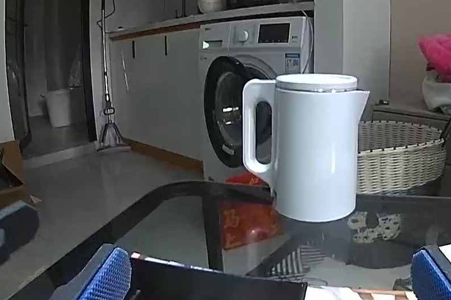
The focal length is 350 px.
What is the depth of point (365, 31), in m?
1.349
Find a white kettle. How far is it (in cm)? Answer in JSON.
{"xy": [310, 171], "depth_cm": 53.4}
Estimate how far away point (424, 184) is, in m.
1.039
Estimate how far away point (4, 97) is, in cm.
135.4
